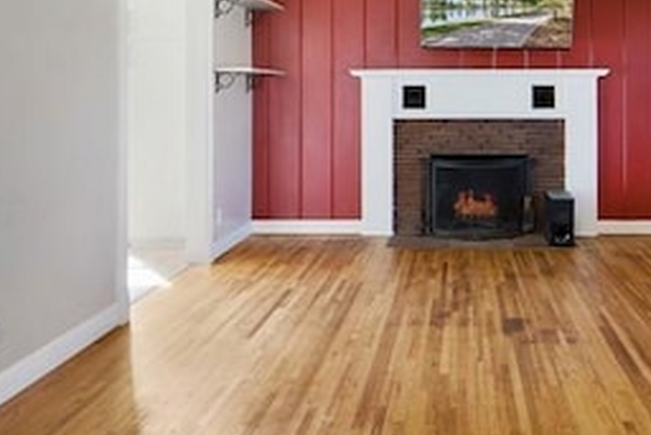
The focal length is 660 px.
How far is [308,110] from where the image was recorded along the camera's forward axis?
5915 millimetres

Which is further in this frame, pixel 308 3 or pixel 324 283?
pixel 308 3

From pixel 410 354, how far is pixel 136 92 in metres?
3.52

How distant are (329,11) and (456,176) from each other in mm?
1842

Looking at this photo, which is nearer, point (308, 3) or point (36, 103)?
point (36, 103)

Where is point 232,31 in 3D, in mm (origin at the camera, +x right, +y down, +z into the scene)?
(-728, -1547, 5463)

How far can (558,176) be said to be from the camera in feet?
18.2

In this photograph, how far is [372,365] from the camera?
10.6 ft

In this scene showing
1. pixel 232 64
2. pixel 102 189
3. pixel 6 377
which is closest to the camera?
pixel 6 377

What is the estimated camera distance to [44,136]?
10.7 feet

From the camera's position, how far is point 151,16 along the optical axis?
5.43 m

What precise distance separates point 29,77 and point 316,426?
191 centimetres

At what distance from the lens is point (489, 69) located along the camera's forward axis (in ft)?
18.0

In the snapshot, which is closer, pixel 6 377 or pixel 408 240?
pixel 6 377

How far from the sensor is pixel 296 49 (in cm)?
583

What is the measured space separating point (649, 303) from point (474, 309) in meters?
1.04

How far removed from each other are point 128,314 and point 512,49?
3.56m

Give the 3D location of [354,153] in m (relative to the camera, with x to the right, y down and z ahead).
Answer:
(0.30, -0.59, 5.90)

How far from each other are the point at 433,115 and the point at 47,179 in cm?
325

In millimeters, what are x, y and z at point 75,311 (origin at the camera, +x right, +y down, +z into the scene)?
(-1157, 404, 3643)

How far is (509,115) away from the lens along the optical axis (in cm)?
549

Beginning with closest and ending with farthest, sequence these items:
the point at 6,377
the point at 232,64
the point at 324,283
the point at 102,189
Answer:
the point at 6,377 → the point at 102,189 → the point at 324,283 → the point at 232,64

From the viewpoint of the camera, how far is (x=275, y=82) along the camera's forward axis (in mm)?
5948
